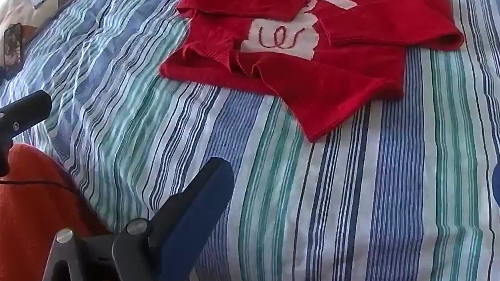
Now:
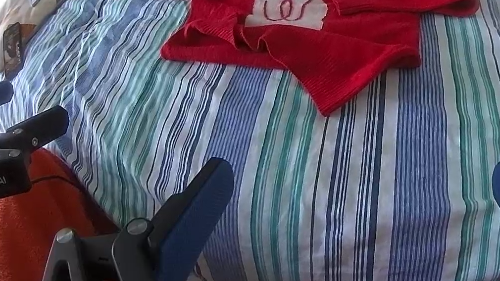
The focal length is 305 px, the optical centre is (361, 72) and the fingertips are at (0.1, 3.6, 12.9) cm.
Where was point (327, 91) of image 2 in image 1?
[314, 118]
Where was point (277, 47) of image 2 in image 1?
[270, 74]
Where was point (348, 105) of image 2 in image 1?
[334, 132]
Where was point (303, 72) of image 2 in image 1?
[293, 100]
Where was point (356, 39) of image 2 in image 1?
[344, 70]
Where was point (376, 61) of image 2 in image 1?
[362, 92]
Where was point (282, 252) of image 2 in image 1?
[267, 264]
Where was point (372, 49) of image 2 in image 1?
[359, 81]
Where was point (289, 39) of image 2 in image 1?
[282, 67]
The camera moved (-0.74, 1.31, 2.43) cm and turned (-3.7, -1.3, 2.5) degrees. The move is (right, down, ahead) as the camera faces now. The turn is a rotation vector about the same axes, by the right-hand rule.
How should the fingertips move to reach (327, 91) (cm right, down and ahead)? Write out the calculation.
Same point in image 1: (314, 118)
Lens distortion: small
With the camera's turn undone = (314, 118) rotated by (3.7, 1.3, -2.5) degrees = (323, 100)
Parallax in y = 100 − 91 = 9 px, too small to triangulate
Estimated depth ≈ 32.8 cm
Right of the camera = (x − centre x) × depth / focal length = (327 − 361) × 32.8 / 305 = -3.7 cm
Down from the camera = (y − centre y) × depth / focal length = (91 − 72) × 32.8 / 305 = 2.0 cm
From the fingertips = (right, down, depth) − fingertips = (-3.7, 2.0, 32.8) − (0.1, 3.6, 12.9) = (-3.8, -1.6, 19.9) cm
Between the fingers? no
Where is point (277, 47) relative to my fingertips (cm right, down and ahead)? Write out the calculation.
Same point in image 1: (270, 74)
Lens distortion: too large to triangulate
Estimated depth ≈ 34.4 cm
Right of the camera ≈ -9.7 cm
Down from the camera ≈ -3.0 cm
From the fingertips = (right, down, depth) − fingertips = (-9.7, -3.0, 34.4) − (0.1, 3.6, 12.9) = (-9.8, -6.6, 21.5) cm
Between the fingers? no
